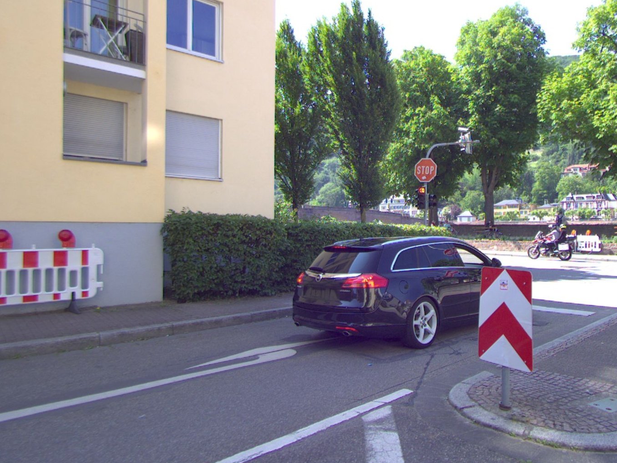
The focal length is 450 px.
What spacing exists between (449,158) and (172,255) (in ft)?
116

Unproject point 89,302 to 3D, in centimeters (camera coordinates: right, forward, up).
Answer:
(-380, 839, -119)

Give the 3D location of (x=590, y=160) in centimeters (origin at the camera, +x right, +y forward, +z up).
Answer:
(1945, 2896, 469)

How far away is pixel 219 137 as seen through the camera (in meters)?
11.3

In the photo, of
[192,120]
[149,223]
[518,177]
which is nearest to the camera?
[149,223]

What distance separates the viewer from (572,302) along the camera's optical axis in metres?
8.92

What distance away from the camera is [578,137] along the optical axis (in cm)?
2702

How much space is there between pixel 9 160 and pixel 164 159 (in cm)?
324

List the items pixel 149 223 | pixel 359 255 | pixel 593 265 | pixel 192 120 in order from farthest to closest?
1. pixel 593 265
2. pixel 192 120
3. pixel 149 223
4. pixel 359 255

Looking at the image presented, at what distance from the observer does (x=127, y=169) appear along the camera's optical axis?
28.9ft

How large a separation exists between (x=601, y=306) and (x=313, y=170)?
650 inches

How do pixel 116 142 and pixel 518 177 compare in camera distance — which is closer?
pixel 116 142

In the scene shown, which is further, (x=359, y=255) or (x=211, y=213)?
(x=211, y=213)

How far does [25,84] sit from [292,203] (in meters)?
15.3

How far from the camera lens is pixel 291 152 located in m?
22.0

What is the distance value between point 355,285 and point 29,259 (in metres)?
5.49

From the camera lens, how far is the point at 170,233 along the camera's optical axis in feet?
28.8

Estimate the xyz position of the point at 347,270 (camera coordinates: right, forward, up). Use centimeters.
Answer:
(49, 557, -47)

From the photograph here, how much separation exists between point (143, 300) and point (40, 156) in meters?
2.94

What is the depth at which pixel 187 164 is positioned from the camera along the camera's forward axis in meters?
10.9

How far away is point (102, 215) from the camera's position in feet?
28.2

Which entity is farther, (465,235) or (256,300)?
(465,235)

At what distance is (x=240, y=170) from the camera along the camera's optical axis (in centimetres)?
1161
